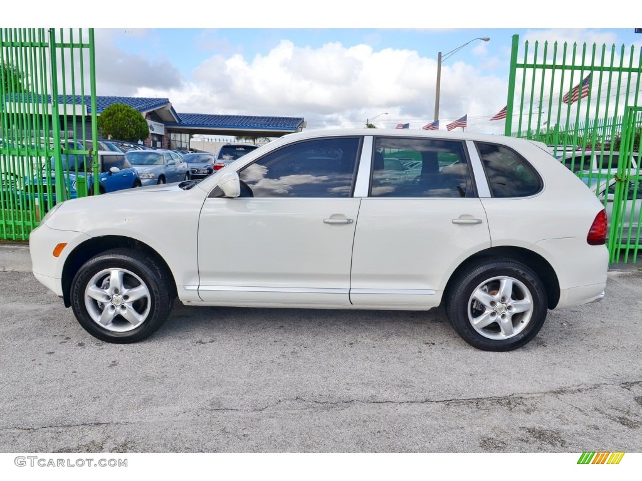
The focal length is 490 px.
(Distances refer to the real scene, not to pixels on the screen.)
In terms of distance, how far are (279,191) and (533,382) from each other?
7.74 ft

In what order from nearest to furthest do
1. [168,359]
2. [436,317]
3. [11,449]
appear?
[11,449], [168,359], [436,317]

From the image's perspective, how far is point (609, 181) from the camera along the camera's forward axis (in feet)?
21.6

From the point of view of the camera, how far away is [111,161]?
1294cm

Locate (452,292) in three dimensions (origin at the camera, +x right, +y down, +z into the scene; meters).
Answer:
(1.06, 0.42, 3.97)

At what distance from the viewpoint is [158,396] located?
3.23 meters

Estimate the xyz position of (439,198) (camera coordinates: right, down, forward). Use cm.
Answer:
(94, -34, 392)

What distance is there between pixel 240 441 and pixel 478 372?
1870 millimetres

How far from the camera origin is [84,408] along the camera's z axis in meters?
3.07

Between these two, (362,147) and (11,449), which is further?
(362,147)

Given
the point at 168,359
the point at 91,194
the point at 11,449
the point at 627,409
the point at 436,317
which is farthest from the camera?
the point at 91,194

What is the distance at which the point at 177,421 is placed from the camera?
294 cm

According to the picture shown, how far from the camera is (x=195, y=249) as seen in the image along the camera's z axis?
3910mm

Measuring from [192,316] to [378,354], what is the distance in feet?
6.17

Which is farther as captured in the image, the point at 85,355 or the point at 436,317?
the point at 436,317

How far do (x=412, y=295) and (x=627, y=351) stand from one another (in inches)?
76.3

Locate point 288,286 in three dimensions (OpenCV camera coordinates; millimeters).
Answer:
(-262, 367, 3926)

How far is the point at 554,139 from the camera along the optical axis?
256 inches

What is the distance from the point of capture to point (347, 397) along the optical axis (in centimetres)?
326

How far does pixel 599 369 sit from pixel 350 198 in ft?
7.60

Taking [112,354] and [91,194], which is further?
[91,194]

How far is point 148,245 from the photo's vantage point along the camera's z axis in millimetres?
3924

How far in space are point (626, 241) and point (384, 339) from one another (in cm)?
504
